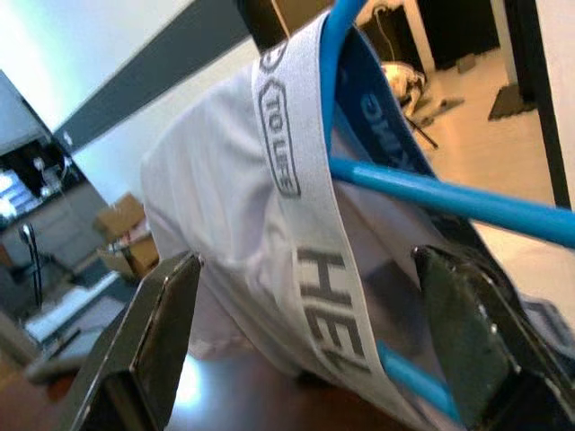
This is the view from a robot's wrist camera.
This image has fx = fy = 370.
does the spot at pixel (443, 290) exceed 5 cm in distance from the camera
Yes.
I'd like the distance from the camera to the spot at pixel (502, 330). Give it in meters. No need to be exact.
0.07 m.
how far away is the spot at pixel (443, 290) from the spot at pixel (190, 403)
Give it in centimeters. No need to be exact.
36 cm.
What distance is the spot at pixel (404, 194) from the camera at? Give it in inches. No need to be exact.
4 in.
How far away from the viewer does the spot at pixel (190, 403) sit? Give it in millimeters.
371 mm.
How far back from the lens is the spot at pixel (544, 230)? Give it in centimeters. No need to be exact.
8 cm.
